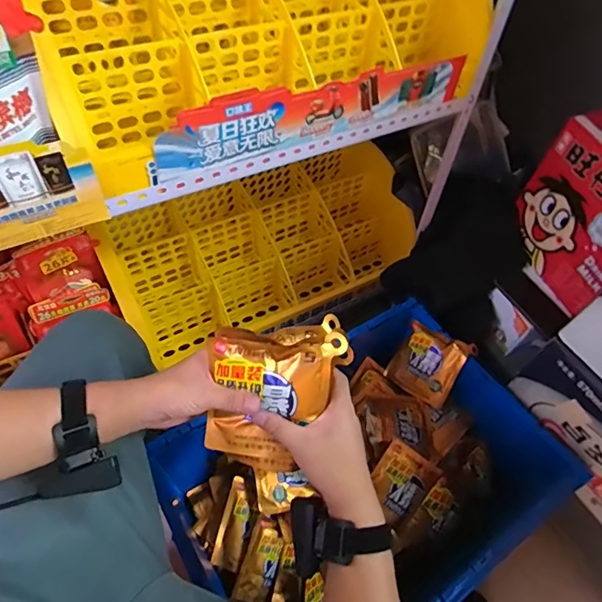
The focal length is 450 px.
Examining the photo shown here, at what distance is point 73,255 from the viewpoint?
797 millimetres

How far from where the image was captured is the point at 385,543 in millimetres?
405

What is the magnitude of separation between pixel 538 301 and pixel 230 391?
0.722 metres

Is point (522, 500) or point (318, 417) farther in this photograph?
point (522, 500)

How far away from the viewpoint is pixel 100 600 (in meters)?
0.443

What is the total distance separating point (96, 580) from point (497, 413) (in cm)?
65.4

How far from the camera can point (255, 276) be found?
970mm

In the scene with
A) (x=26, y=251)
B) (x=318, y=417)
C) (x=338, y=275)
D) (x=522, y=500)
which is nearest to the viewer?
(x=318, y=417)

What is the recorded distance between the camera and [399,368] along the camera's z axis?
88.9cm

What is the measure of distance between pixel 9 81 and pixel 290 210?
662 mm

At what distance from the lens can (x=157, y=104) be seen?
59.5cm

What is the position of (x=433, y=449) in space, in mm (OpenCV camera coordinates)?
(245, 275, 825)

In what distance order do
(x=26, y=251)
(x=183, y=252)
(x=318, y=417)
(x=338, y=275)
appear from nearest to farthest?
(x=318, y=417), (x=26, y=251), (x=183, y=252), (x=338, y=275)

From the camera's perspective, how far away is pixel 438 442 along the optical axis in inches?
32.65

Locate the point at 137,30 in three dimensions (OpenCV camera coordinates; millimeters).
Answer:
(-221, -367, 604)

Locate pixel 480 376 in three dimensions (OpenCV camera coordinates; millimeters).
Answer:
(336, 141, 835)

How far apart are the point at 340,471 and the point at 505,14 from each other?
68.9 centimetres

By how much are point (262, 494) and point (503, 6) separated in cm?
83.9

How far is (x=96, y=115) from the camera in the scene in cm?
56.2

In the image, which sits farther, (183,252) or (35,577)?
(183,252)

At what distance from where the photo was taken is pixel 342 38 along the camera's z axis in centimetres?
67.7

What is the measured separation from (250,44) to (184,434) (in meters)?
0.581

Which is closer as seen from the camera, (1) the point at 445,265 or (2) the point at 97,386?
(2) the point at 97,386
